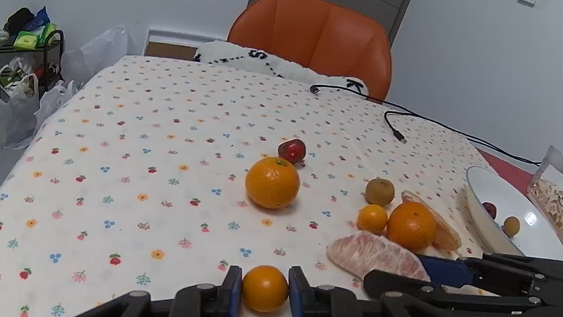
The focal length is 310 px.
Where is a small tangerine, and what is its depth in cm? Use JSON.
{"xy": [265, 288], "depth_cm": 14.2}
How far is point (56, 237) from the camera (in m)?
0.157
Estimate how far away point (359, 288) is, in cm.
19.6
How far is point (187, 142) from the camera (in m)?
0.271
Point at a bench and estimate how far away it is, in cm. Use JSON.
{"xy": [146, 172], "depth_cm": 22.5}
